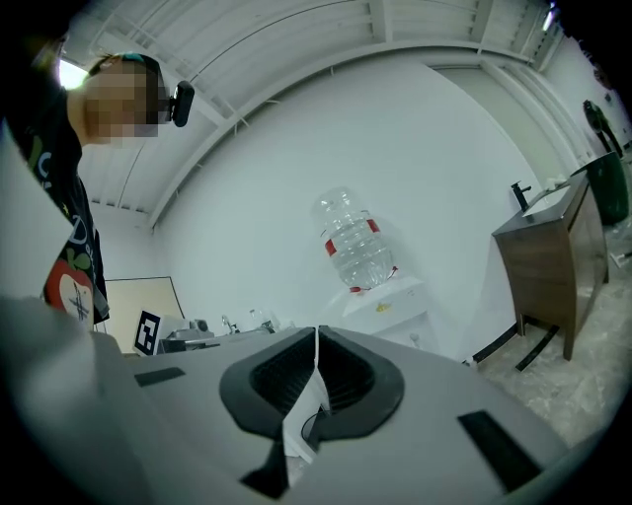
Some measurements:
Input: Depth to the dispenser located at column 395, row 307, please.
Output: 44.1 centimeters
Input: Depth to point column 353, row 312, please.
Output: 48.9 centimeters
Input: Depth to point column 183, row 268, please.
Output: 135.7 centimeters
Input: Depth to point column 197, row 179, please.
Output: 139.1 centimeters
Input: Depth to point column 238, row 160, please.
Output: 118.1 centimeters
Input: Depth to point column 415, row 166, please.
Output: 74.1 centimeters
